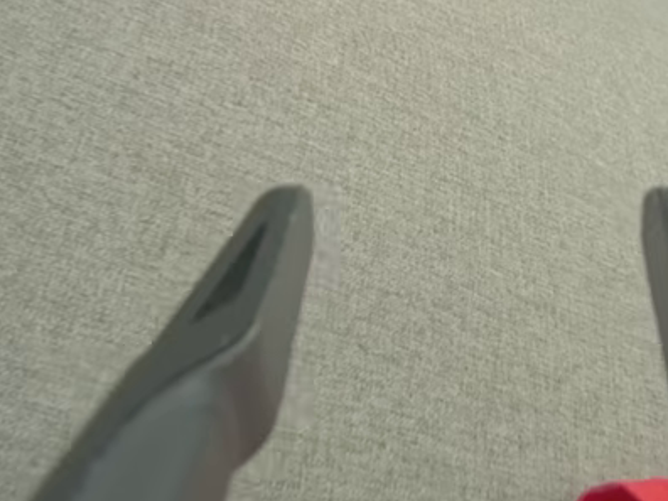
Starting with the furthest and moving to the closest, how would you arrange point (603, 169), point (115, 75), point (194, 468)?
point (603, 169) > point (115, 75) > point (194, 468)

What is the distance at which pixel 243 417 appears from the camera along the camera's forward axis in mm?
84

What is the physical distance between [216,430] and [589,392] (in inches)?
6.72

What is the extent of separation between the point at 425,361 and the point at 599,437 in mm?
55

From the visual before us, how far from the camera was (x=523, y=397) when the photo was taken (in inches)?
8.54

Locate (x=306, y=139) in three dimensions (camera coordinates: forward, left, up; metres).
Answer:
(0.229, 0.007, 0.031)

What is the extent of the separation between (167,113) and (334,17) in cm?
7.6

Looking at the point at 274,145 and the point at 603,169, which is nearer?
the point at 274,145

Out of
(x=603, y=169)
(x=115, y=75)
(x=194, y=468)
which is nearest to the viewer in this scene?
(x=194, y=468)

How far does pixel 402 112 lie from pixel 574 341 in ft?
0.28

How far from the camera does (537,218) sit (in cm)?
25.3

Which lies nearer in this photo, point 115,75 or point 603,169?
point 115,75

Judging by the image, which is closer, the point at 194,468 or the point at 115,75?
the point at 194,468

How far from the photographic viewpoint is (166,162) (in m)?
0.21

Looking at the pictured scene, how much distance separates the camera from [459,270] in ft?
0.75

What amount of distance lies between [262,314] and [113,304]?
107 millimetres

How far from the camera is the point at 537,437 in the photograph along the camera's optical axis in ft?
0.70

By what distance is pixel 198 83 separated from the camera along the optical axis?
0.22 metres

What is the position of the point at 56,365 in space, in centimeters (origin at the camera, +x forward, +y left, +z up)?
(17.6, 5.5, -2.3)

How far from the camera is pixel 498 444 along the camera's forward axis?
20.8 cm

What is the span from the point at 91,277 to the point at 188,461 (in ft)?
0.39

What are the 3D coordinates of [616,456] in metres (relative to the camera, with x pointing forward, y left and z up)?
(0.221, -0.077, -0.056)

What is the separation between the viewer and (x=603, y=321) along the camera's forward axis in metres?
0.24
